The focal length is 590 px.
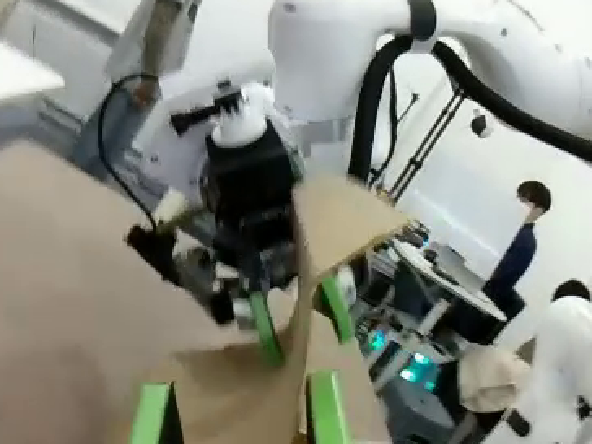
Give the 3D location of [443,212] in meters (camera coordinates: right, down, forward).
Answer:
(0.672, -0.047, 2.633)

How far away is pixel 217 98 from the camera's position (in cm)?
39.5

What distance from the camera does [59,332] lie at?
0.46 metres

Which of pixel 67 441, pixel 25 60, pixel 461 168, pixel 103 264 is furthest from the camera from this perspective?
pixel 461 168

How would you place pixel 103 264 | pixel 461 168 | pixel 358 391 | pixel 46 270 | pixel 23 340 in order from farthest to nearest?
pixel 461 168
pixel 358 391
pixel 103 264
pixel 46 270
pixel 23 340

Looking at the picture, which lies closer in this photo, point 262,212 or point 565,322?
point 262,212

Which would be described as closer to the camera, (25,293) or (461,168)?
(25,293)

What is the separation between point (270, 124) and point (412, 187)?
2533 mm

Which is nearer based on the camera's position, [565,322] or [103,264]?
[103,264]

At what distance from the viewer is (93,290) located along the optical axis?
1.822 feet

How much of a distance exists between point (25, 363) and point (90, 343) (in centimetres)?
8.1

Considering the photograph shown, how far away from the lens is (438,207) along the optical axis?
267.7 cm

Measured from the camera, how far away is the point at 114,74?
7.469ft

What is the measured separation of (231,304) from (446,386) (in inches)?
97.49

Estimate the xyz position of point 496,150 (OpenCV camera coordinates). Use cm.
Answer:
(107.7, -38.5, 302.0)

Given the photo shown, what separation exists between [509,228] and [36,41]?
295.8cm

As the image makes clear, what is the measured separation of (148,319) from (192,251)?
0.21 metres

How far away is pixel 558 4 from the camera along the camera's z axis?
377.8 centimetres

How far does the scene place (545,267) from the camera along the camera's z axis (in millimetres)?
3293

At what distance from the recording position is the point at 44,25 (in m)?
3.33

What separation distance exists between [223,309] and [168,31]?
2049mm

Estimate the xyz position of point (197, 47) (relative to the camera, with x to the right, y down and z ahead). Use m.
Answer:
(-0.647, -1.180, 3.822)

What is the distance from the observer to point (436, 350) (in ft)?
8.88
